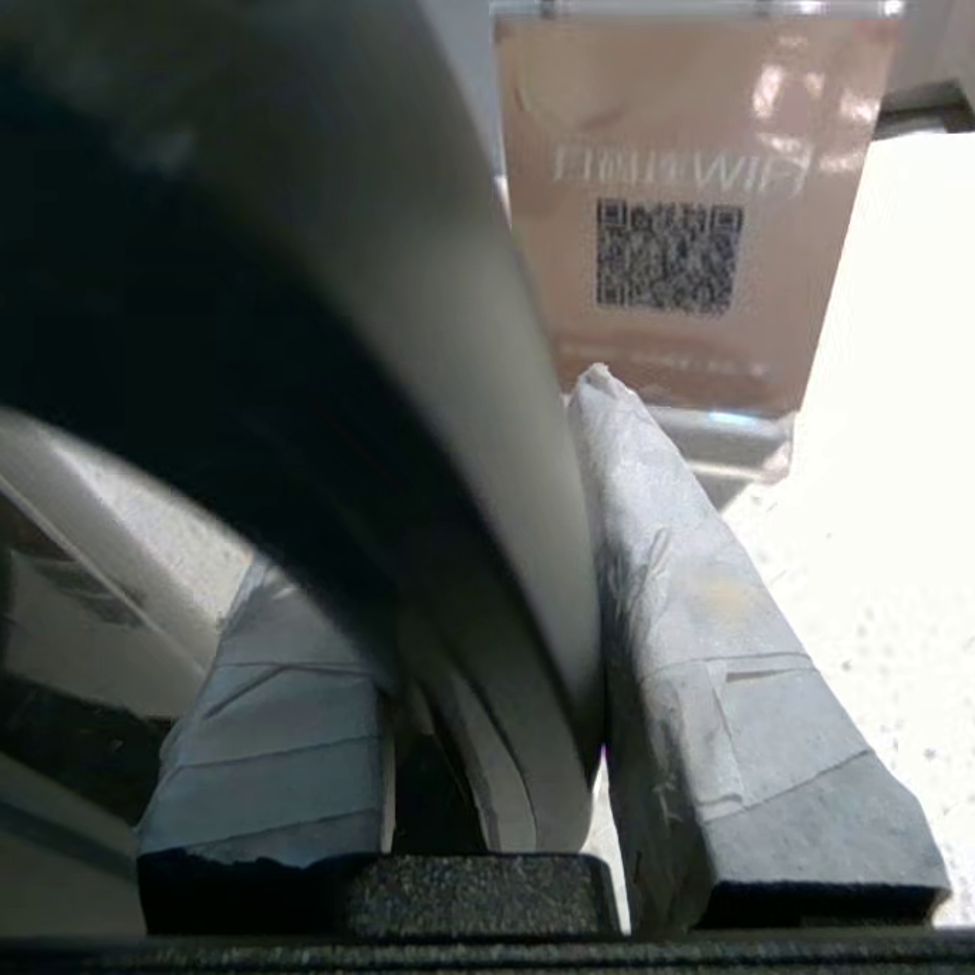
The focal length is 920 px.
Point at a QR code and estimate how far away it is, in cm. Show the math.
Location: (665, 248)
Opposite edges: (597, 253), (736, 260)
Span in pixels = sqrt((736 - 597)^2 + (260 - 253)^2) = 139 px
Real span: about 4.3 cm
Depth = focal length * real span / span in pixels = 920 * 4.3 / 139 = 28.5 cm
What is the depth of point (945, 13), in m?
1.52
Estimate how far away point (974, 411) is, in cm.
33.0
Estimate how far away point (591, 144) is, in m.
0.27
